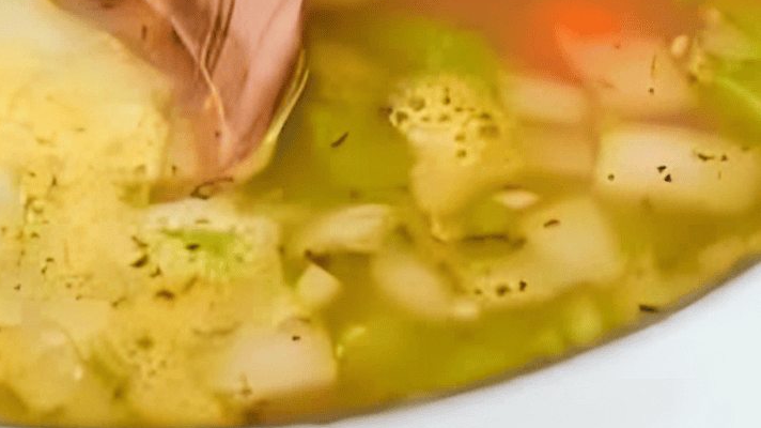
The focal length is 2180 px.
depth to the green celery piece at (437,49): 33.1 cm.
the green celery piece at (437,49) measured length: 1.8 cm.
